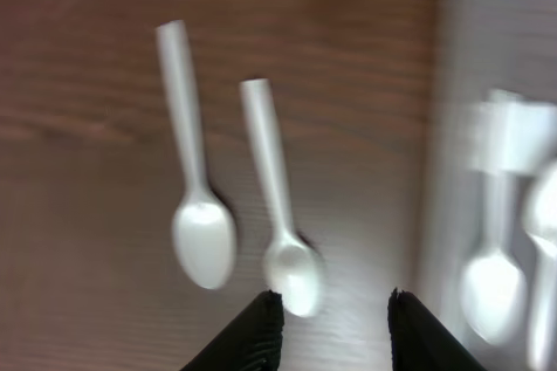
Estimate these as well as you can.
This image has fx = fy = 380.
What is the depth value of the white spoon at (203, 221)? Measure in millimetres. 258 mm
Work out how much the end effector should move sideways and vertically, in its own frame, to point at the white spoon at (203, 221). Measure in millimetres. left 87 mm; down 68 mm
